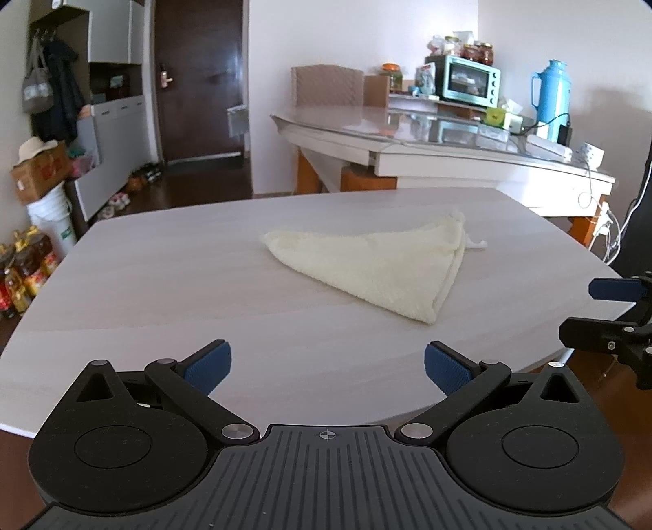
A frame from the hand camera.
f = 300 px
Estimate how far from the lens point [236, 386] is.
19.1 cm.

is point [438, 363] more distant from the lens than point [305, 101]
Return a boolean.
False

What is the depth value of point [165, 333]?
22.6 cm.

How far off is point [507, 63] from whoever took this picture?
137.3 cm.

If I'm looking through this camera, how far away is point [505, 171]?
54.5 cm.

